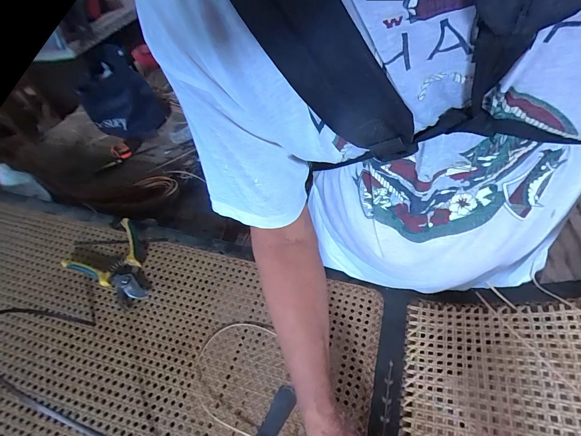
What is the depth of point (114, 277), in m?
0.57
